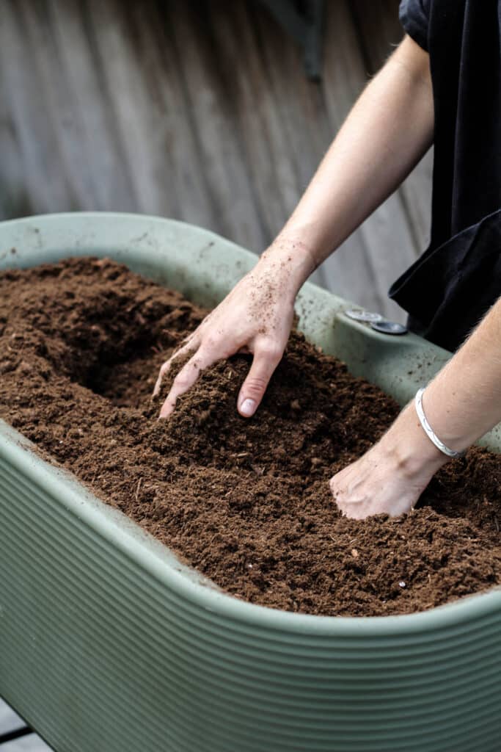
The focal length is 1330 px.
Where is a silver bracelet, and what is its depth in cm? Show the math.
Location: (430, 429)
Endpoints: (416, 392), (450, 457)
Span in pixels = √((450 − 416)² + (457 − 392)²) = 73 px
Actual span ≈ 6.2 cm
Distance = focal length × actual span / span in pixels = 1330 × 6.2 / 73 = 113.0 cm
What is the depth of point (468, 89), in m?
1.26
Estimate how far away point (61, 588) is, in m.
1.11
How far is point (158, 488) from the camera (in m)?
1.15
